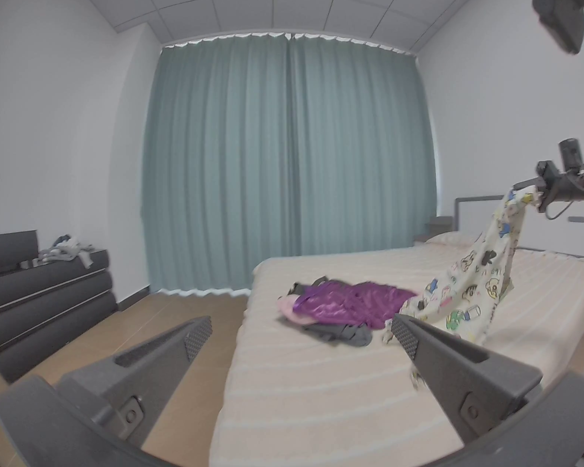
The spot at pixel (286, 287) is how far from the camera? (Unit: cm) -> 90.5 cm
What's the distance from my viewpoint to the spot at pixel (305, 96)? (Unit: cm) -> 169.5 cm
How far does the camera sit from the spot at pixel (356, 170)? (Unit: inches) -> 71.6 in
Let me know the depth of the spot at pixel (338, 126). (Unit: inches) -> 69.0 in
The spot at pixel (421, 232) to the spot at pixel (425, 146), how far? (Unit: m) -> 1.044 m
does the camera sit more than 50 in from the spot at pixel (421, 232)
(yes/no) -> yes
